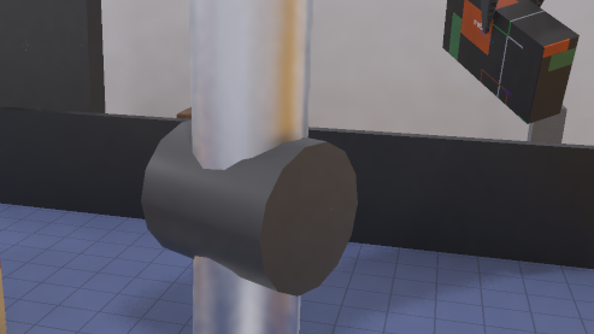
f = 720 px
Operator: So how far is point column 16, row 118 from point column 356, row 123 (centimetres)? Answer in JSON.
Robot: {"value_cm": 188}
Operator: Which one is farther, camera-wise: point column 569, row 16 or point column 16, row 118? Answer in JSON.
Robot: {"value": "point column 569, row 16"}
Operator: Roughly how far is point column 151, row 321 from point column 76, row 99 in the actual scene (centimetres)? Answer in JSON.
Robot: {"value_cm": 90}
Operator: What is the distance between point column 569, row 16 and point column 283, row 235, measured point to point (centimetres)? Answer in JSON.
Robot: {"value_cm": 256}
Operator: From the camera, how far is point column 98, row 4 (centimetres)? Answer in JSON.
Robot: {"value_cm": 151}
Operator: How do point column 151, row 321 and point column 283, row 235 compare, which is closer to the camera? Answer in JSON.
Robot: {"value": "point column 283, row 235"}
